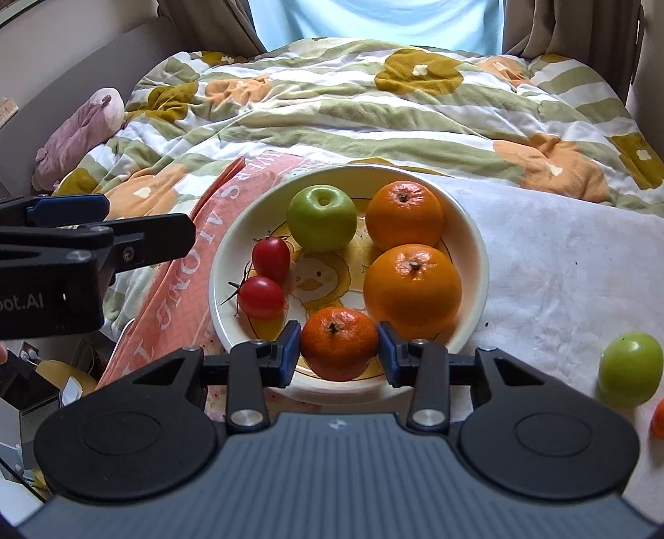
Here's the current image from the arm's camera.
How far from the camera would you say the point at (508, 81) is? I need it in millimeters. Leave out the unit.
733
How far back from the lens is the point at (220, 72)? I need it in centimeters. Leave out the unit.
97.3
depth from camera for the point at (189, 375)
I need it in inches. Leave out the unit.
2.8
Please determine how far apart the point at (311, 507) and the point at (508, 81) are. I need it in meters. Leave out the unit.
1.052
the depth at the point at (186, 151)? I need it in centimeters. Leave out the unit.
77.6
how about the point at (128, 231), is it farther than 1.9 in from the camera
Yes
